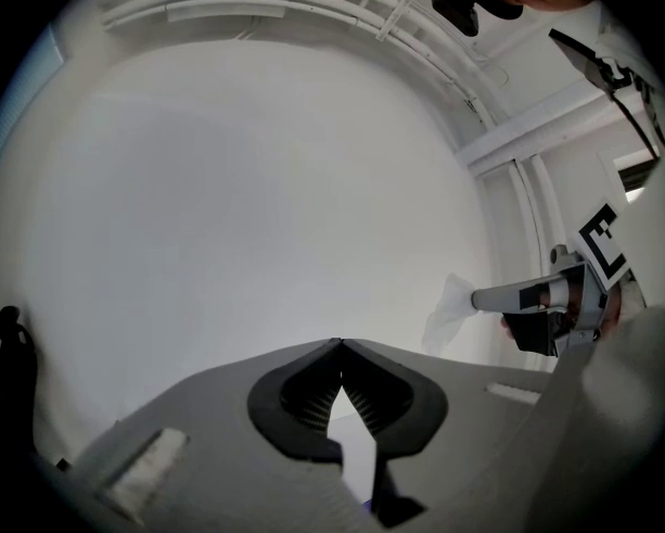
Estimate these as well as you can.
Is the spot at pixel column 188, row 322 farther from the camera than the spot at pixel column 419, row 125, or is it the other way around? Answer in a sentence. It's the spot at pixel column 419, row 125.
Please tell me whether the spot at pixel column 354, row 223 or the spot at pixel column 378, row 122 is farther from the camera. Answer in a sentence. The spot at pixel column 378, row 122, it's more distant.
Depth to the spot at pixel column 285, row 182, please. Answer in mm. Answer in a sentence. It's roughly 416 millimetres from the lens.
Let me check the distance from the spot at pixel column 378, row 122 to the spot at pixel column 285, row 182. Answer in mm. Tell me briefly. Somewhere around 574 millimetres.
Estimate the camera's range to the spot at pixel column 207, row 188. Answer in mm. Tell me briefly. About 339 millimetres.
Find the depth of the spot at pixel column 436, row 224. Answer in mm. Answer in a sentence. It's about 637 millimetres away.
